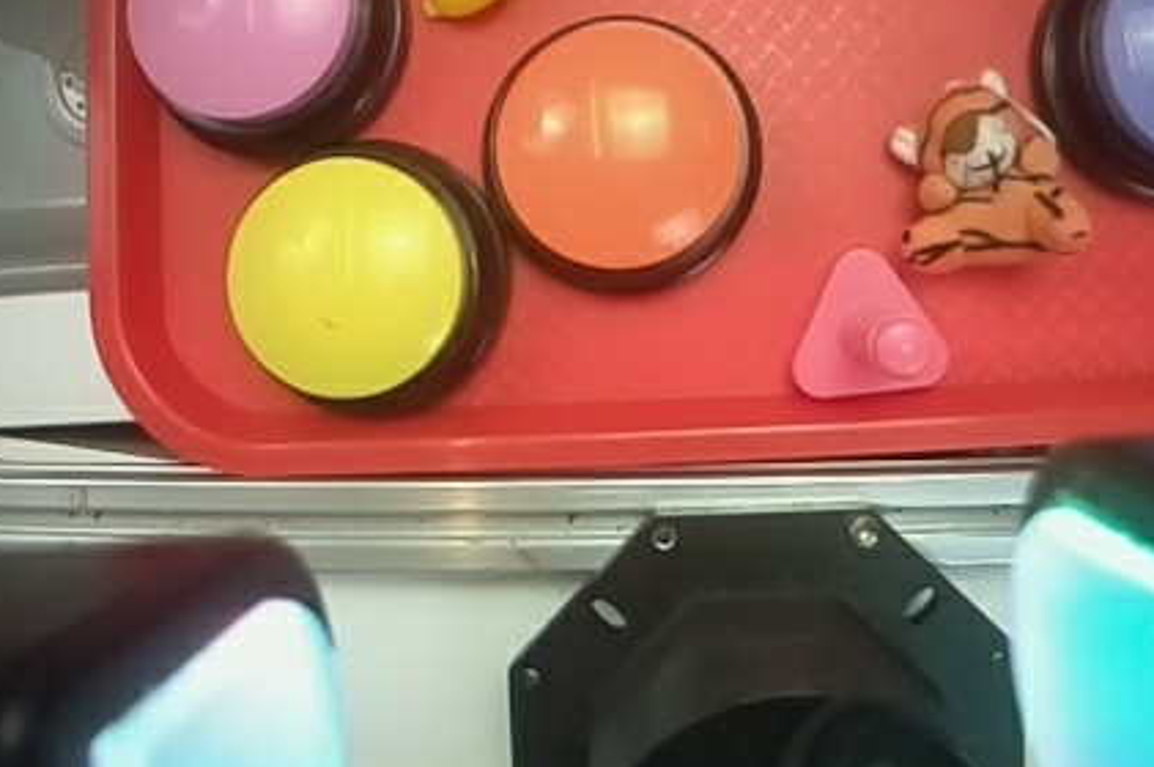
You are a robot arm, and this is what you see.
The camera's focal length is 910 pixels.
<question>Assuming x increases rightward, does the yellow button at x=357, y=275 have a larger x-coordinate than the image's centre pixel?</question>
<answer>No.</answer>
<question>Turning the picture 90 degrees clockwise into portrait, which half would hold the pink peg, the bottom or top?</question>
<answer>Bottom.</answer>
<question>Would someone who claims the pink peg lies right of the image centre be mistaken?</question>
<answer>No.</answer>
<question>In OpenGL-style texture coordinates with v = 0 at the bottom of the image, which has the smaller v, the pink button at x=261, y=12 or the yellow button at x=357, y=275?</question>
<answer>The yellow button.</answer>
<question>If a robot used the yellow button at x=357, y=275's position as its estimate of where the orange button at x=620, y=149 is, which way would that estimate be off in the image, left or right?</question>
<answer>Left.</answer>
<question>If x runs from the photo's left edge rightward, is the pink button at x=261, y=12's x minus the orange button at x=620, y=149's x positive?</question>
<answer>No.</answer>
